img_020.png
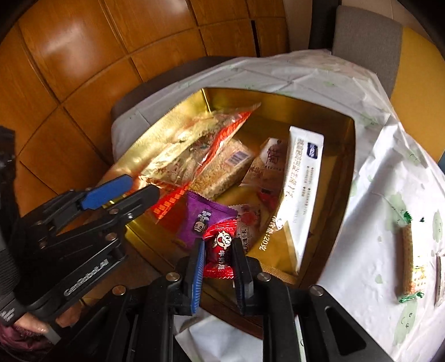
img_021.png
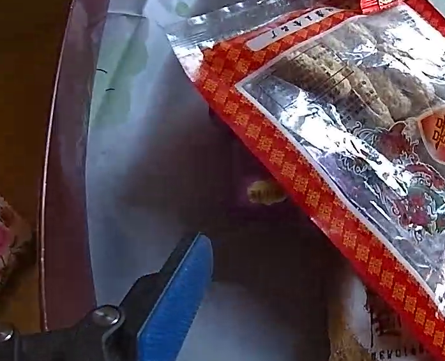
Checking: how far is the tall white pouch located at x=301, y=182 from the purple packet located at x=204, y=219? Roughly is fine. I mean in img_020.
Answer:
10 cm
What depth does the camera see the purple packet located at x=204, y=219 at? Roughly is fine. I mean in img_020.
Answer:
16 cm
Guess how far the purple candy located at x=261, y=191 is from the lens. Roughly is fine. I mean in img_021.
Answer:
13 cm
